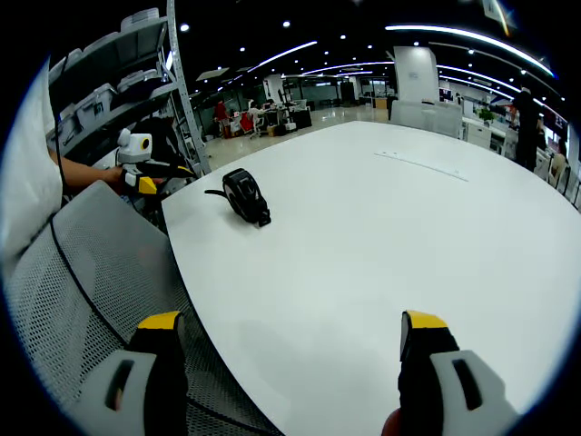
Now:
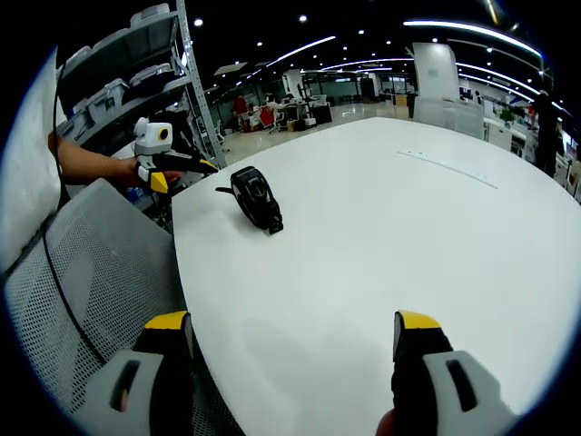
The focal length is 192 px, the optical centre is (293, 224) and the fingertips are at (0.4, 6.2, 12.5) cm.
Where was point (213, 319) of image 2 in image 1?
[212, 317]
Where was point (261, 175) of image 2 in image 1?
[251, 176]
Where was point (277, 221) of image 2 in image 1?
[265, 216]
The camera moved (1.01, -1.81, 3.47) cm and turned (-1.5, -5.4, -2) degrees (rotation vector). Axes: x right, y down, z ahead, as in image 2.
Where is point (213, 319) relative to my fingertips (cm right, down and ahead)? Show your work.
Match in image 1: (212, 317)
Lens distortion: too large to triangulate
Depth by eye ≈ 18.3 cm
Right of the camera ≈ -9.0 cm
Down from the camera ≈ 10.6 cm
From the fingertips = (right, down, depth) − fingertips = (-9.0, 10.6, 18.3) − (0.4, 6.2, 12.5) = (-9.4, 4.4, 5.8) cm
Is that point where the fingertips would close? no
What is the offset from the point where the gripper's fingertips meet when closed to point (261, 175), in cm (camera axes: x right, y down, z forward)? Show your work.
Match in image 1: (251, 176)
Lens distortion: too large to triangulate
Depth by eye ≈ 27.8 cm
Right of the camera ≈ -4.8 cm
Down from the camera ≈ -7.3 cm
From the fingertips = (right, down, depth) − fingertips = (-4.8, -7.3, 27.8) − (0.4, 6.2, 12.5) = (-5.2, -13.5, 15.3) cm
Is that point where the fingertips would close? no
